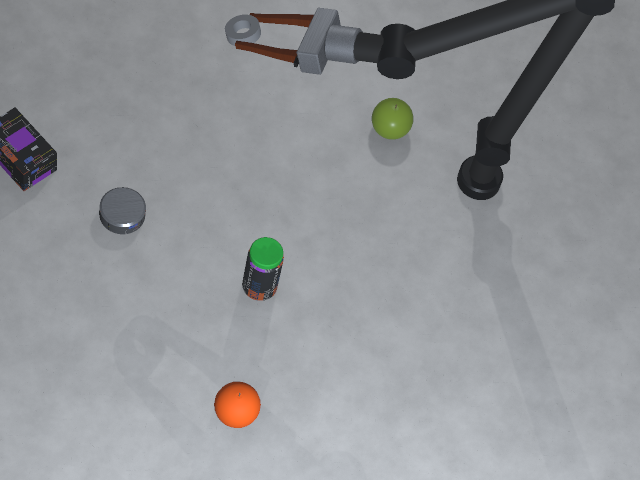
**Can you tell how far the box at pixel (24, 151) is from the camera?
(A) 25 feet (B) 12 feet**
B

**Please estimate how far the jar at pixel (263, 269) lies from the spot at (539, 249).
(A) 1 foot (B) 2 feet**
B

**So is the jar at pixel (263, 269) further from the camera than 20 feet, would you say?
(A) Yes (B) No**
B

